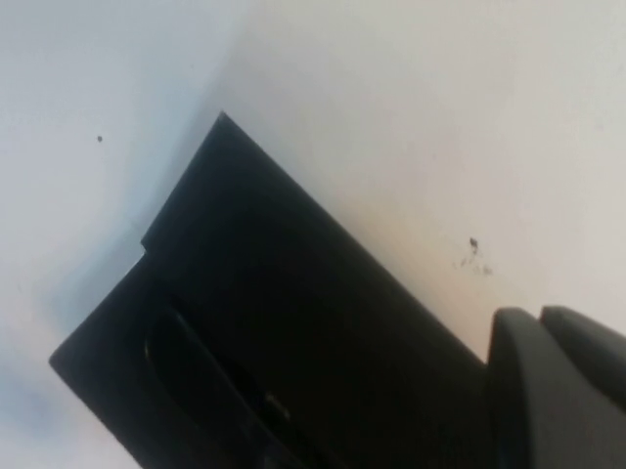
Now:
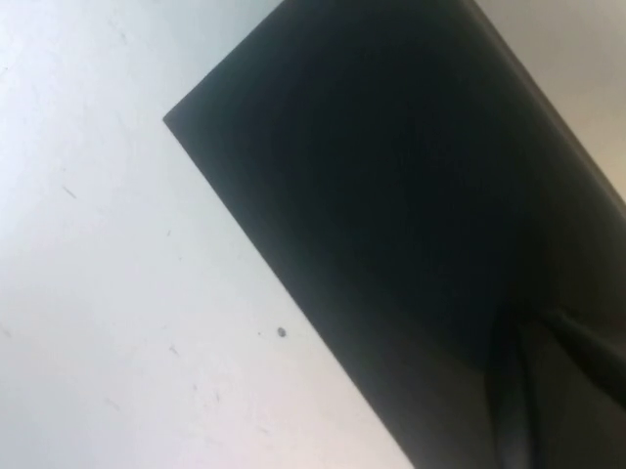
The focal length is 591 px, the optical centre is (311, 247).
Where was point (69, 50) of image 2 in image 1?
out of view
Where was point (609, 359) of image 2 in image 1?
on the gripper
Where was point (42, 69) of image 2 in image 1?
out of view
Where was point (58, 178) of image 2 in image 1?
out of view
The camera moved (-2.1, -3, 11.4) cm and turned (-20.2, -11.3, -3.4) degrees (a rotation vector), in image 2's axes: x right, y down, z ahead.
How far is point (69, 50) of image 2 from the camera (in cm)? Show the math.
In image 1: out of view, so can't triangulate
Depth by eye ≈ 22.0 cm
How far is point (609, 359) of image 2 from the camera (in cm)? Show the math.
In image 1: it moves with the camera, so can't triangulate
Depth by eye ≈ 9.7 cm
